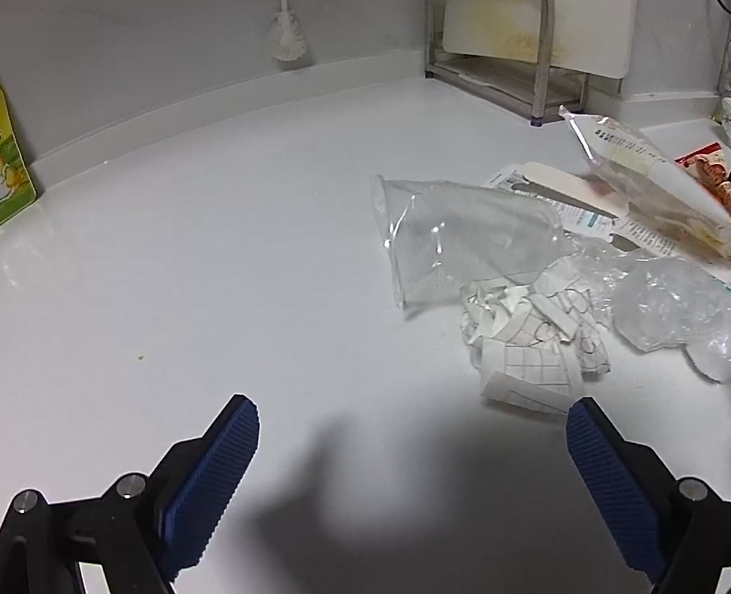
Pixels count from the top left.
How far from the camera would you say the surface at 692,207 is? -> 17.2 cm
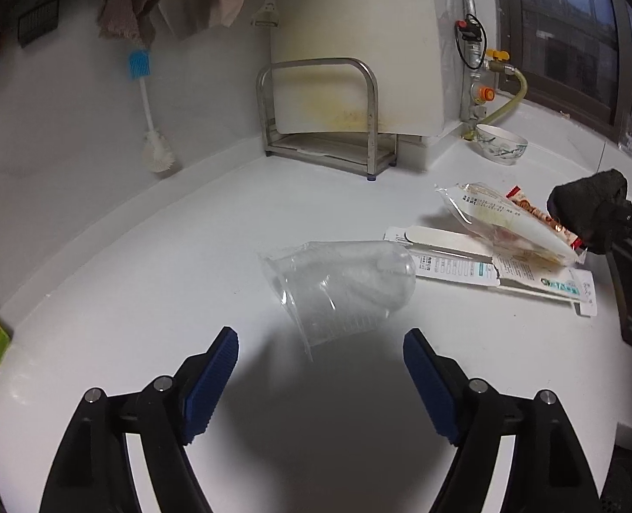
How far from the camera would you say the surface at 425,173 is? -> 36.9 cm
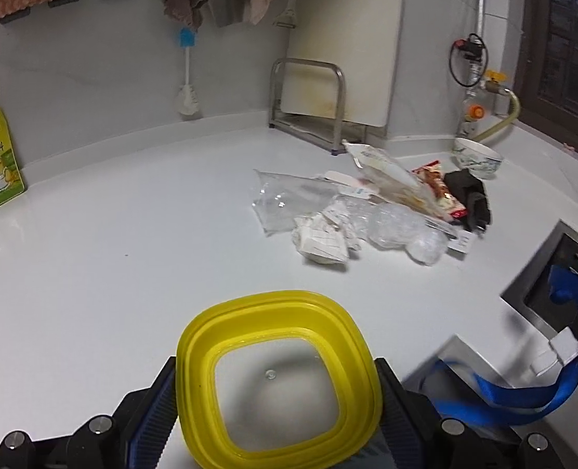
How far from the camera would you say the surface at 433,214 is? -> 35.6 cm
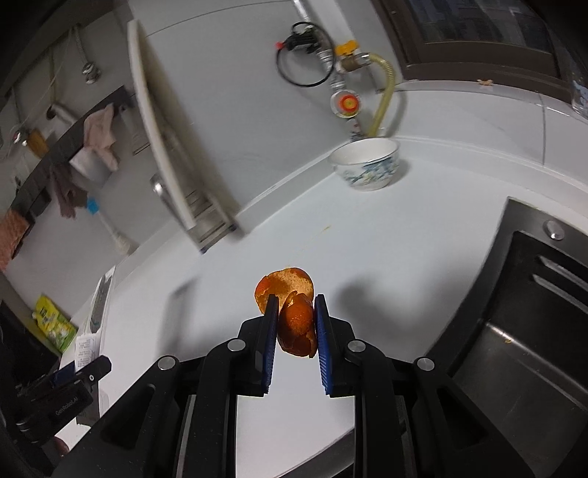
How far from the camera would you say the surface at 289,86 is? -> 33.0 cm
